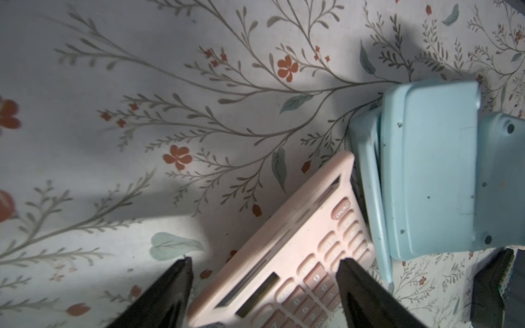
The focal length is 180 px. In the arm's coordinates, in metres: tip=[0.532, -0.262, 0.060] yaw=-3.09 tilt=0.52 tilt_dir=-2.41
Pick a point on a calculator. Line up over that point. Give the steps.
Calculator: pixel (274, 287)
Going straight down, the gripper lands at: (238, 230)
Error right in the picture ≈ 0.014 m
Error up in the picture ≈ -0.025 m
Picture right, in the arm's axes = (cos(yaw), sin(yaw)) = (cos(-3.09), sin(-3.09)) = (-0.999, -0.052)
Picture up, in the arm's axes = (-sin(yaw), cos(yaw)) = (0.052, -0.999)
Move = error right × picture right + error up × picture up = 0.014 × (-0.999, -0.052) + (-0.025) × (0.052, -0.999) = (-0.015, 0.024) m
New position = tip + move = (0.532, -0.262) + (-0.015, 0.024) = (0.517, -0.238) m
Length of the move = √((-0.015)² + 0.024²) = 0.028 m
Lined up before the move (within 0.02 m)? 0.028 ≥ 0.02, so no
